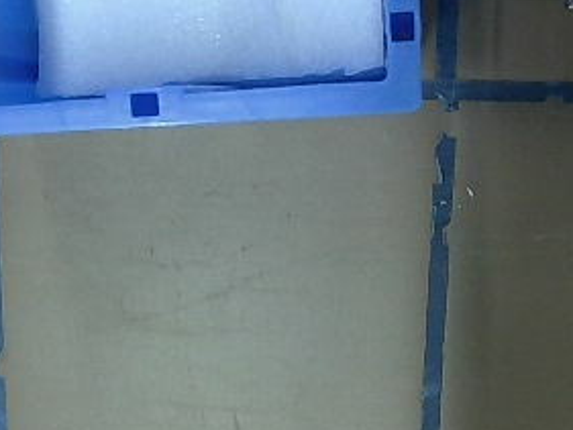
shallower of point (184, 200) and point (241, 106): point (241, 106)
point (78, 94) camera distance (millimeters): 466
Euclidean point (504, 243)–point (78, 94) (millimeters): 224
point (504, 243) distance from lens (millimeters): 482
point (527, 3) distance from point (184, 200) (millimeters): 196
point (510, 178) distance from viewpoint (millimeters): 478
